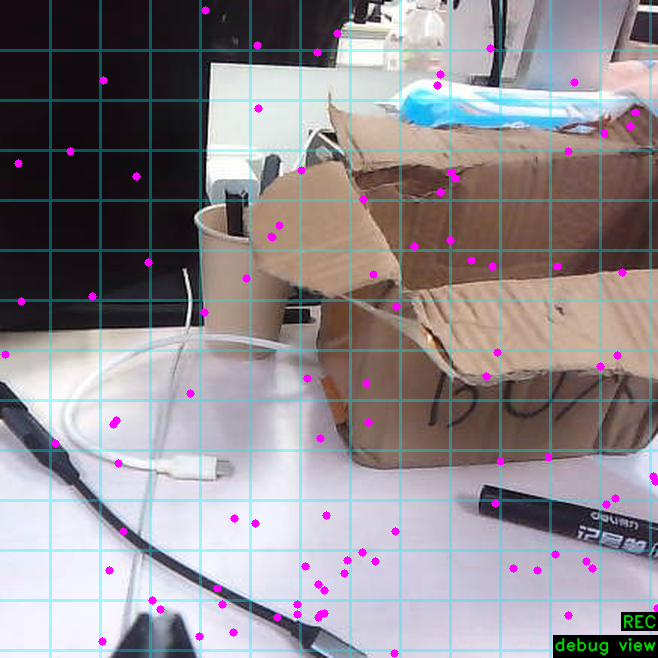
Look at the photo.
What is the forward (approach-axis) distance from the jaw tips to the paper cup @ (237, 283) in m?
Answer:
0.351 m
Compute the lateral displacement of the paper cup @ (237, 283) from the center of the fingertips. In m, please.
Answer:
right by 0.011 m
